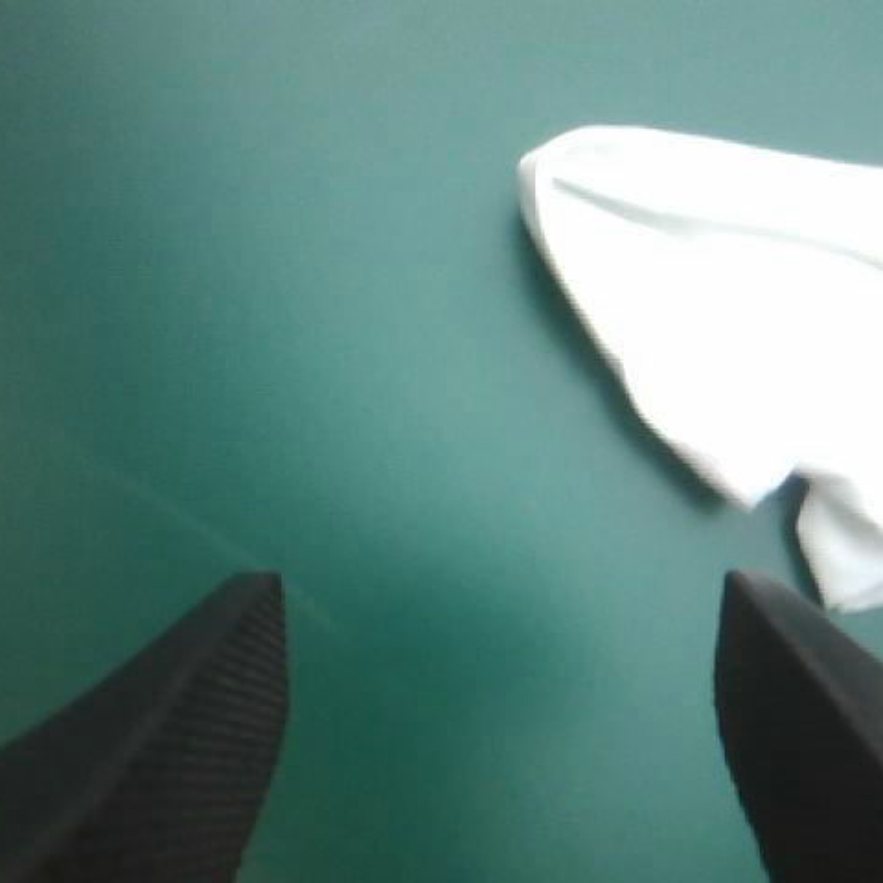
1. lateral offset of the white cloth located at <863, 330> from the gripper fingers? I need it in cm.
right: 11.4 centimetres
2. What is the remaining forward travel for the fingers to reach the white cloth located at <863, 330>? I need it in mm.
about 173 millimetres
